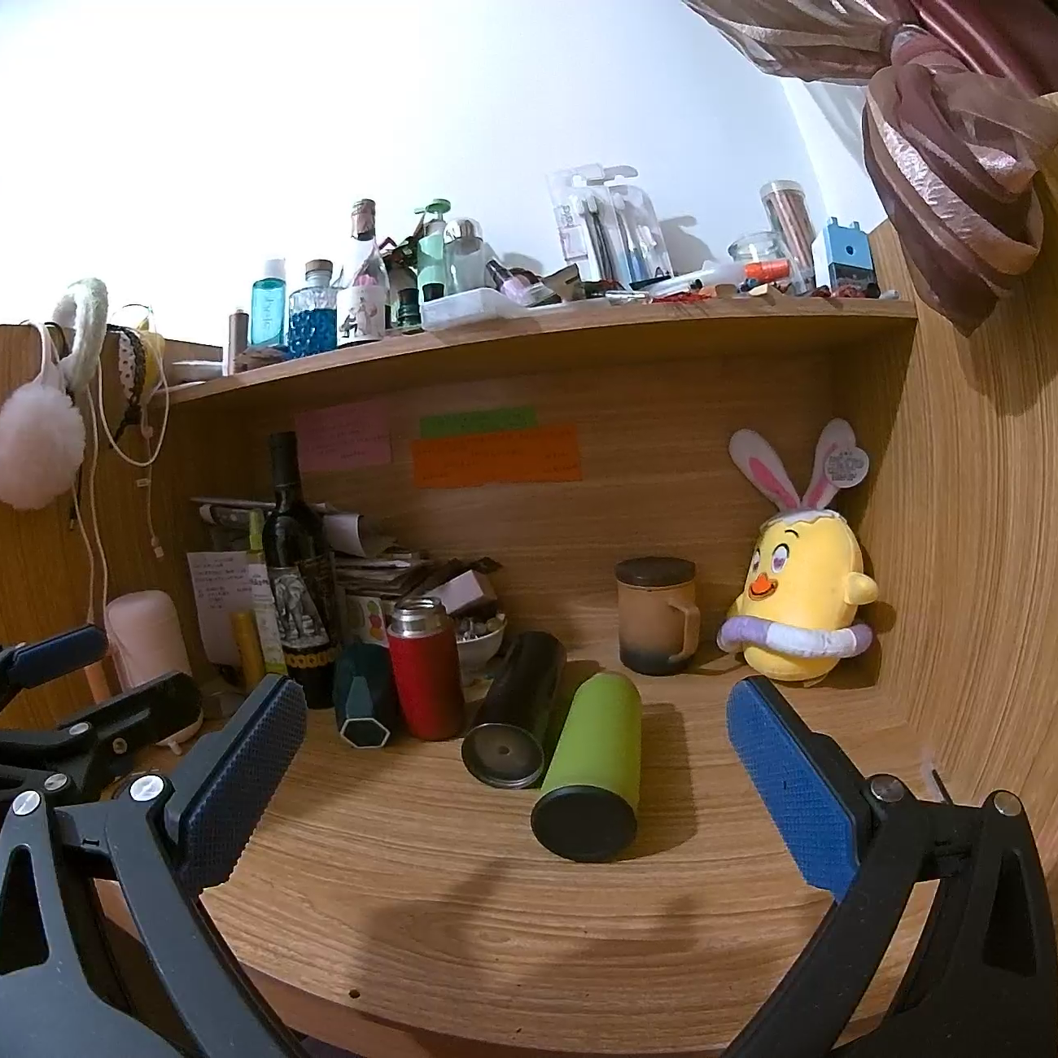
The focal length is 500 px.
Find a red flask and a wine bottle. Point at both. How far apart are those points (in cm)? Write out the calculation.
Red flask: at (421, 633), depth ≈ 41.7 cm
Wine bottle: at (299, 560), depth ≈ 47.0 cm
Difference in the image plane ≈ 14.8 cm
Depth difference = 47.0 − 41.7 = 5.3 cm
Straight-line distance = √(difference in the image plane² + depth difference²) = √(14.8² + 5.3²) = 15.7 cm
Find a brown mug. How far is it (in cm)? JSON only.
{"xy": [656, 589], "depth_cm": 49.9}
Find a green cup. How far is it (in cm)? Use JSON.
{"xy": [584, 813], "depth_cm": 26.3}
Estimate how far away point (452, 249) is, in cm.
46.3
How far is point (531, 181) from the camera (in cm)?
53.7
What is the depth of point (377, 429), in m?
0.629
